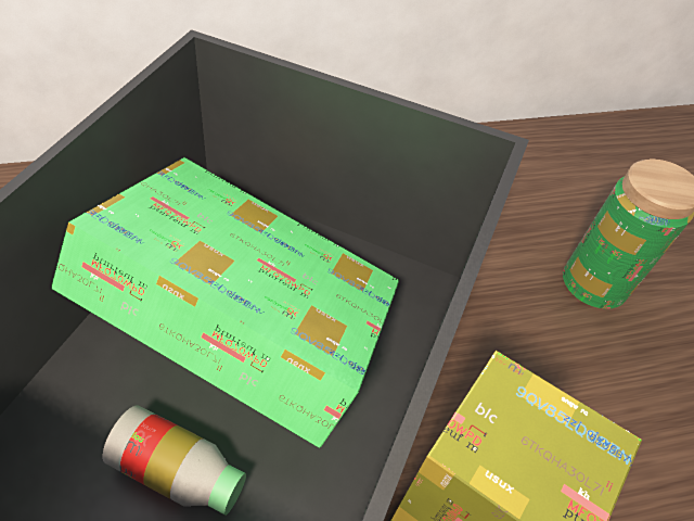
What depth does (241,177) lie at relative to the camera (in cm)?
61.6

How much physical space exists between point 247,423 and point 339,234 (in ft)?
0.72

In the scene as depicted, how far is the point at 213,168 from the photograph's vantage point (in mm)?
624

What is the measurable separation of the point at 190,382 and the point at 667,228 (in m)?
0.40

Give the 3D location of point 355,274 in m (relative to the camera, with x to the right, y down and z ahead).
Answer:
(0.006, 0.011, 0.478)

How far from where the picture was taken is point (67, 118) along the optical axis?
628 mm

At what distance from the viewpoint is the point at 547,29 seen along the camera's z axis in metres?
0.70

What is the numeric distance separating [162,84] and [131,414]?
26.7cm

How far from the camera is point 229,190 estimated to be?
1.616 ft

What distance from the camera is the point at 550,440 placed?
264mm

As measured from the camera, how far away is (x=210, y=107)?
563 mm

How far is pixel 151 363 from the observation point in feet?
1.62

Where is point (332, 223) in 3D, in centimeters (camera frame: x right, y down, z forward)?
(-1.5, -3.8, 60.9)

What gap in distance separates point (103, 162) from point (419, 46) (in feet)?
1.25

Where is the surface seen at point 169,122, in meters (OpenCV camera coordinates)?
(-0.158, -0.123, 0.525)

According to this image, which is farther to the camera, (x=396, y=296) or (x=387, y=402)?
(x=396, y=296)

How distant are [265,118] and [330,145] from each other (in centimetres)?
6.6

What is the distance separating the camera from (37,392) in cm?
46.7

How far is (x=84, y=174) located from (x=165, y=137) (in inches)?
4.15
